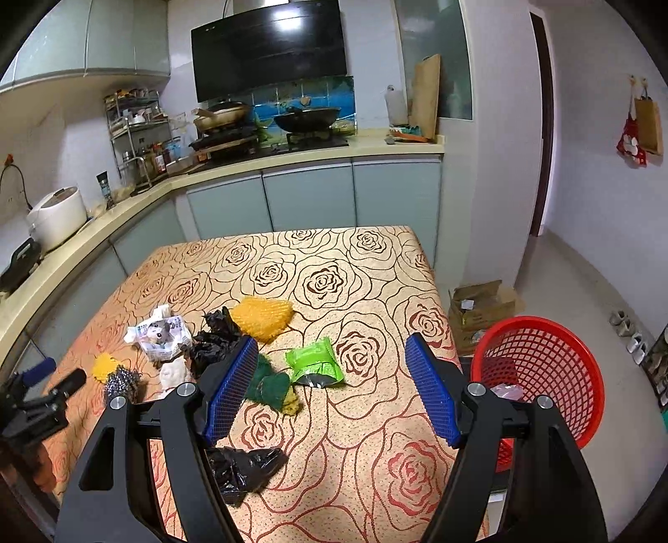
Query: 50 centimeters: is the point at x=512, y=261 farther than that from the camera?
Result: Yep
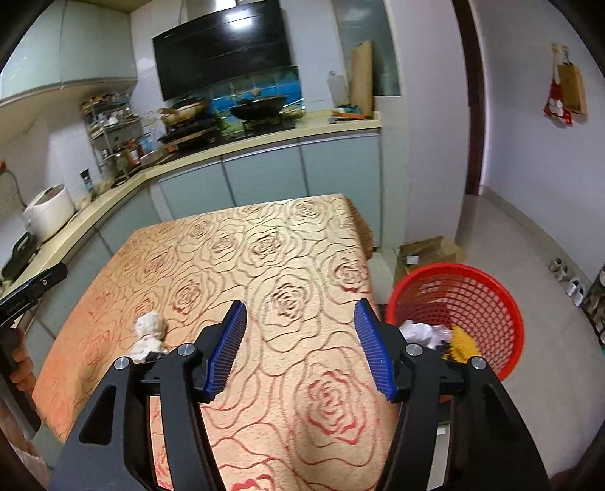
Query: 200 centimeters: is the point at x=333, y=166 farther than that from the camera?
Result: Nope
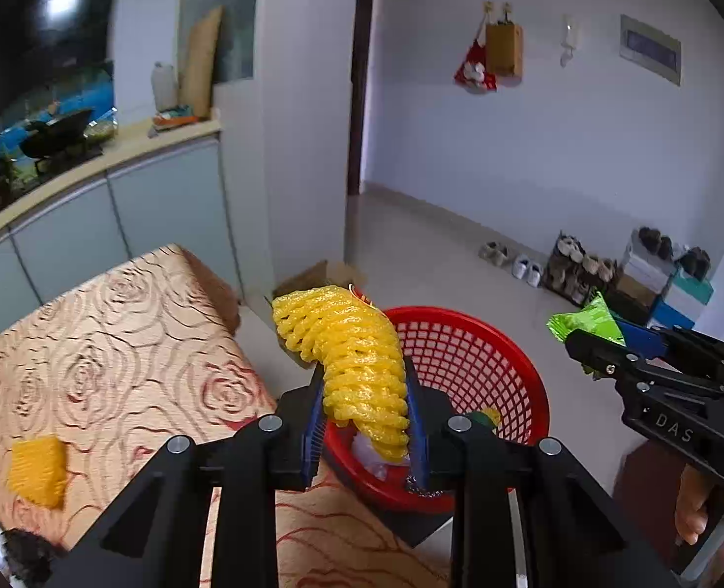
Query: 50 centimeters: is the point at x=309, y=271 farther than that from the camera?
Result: Yep
